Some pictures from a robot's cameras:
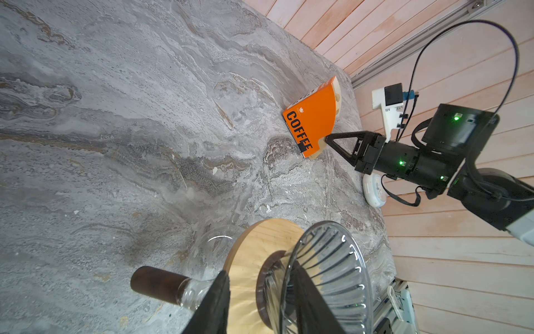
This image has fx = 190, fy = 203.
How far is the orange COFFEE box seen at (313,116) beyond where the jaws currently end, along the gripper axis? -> 0.330 m
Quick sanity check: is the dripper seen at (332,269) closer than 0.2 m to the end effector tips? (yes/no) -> Yes
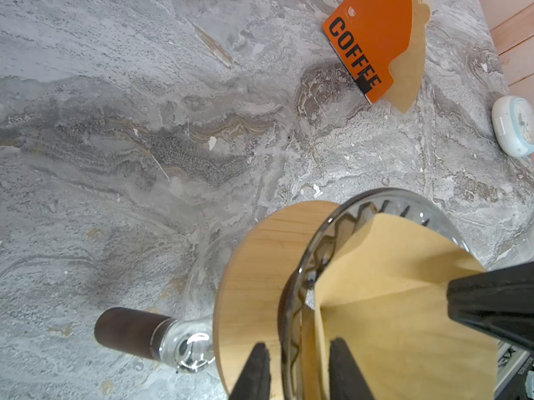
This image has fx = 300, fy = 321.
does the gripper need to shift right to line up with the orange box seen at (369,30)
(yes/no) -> Yes
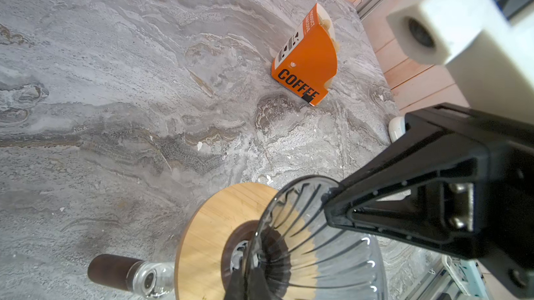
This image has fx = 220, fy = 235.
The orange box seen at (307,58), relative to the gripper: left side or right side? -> Right
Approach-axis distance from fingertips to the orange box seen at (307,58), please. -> 0.337 m
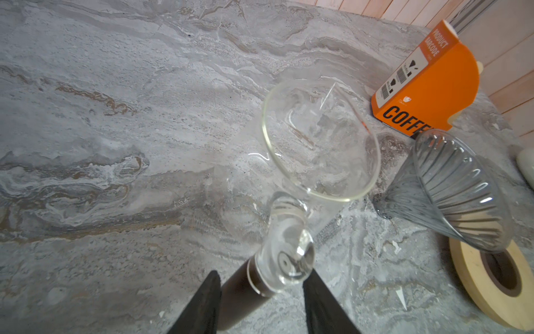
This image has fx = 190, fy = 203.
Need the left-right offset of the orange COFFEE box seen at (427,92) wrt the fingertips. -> Right by 0.230 m
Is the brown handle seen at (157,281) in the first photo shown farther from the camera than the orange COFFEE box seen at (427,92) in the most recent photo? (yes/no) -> No
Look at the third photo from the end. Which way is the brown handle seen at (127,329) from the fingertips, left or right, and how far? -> Left by 0.093 m
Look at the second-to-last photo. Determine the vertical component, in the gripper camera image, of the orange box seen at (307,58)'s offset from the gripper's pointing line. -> Up by 0.057 m
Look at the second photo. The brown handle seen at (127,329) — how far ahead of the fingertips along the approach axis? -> 0.053 m
